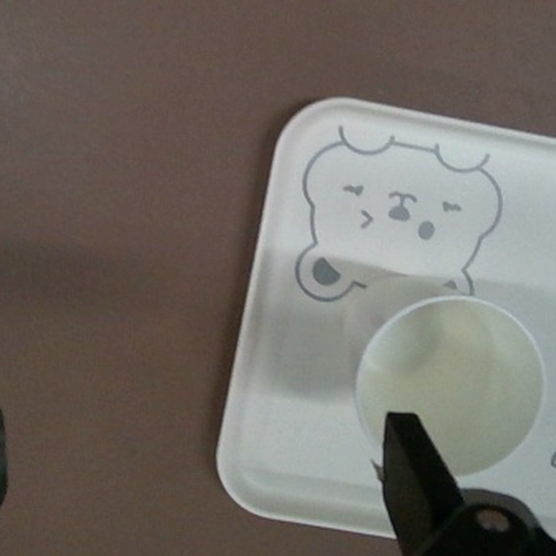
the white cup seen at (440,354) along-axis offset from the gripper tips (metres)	0.16
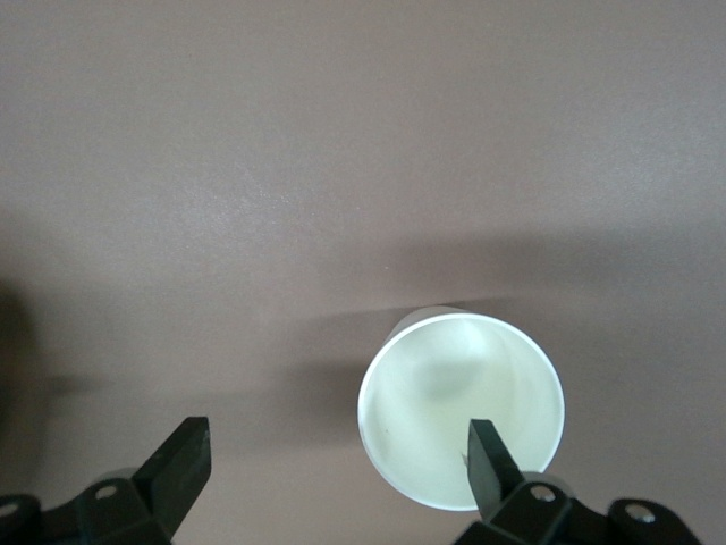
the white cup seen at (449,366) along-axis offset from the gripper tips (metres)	0.08
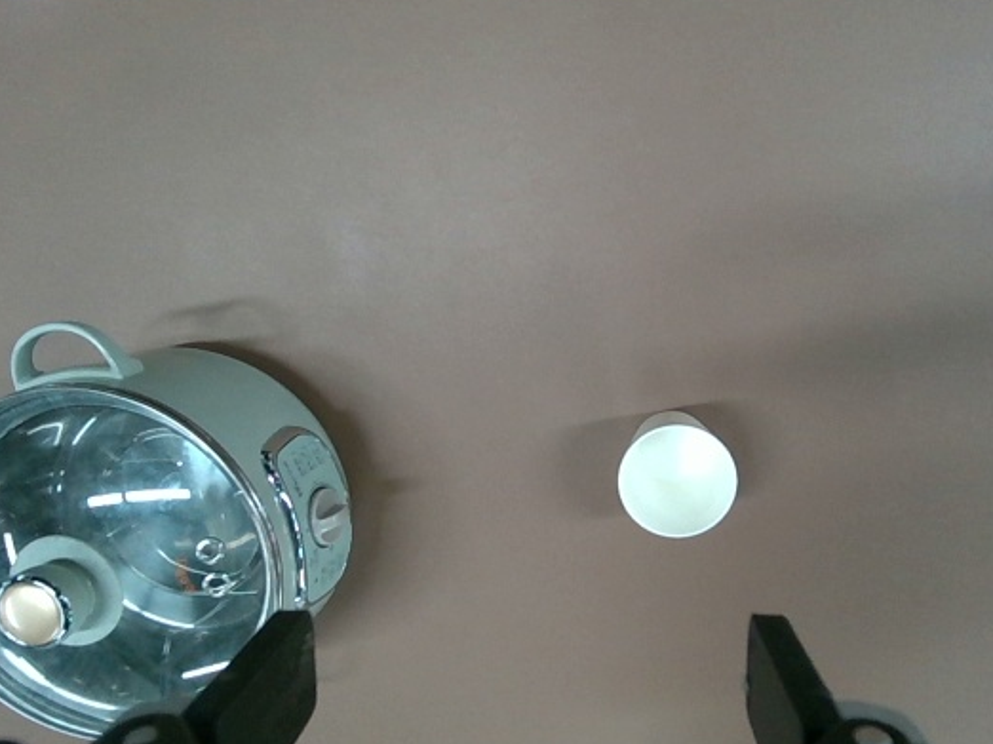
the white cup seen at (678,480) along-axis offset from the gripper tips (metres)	0.31
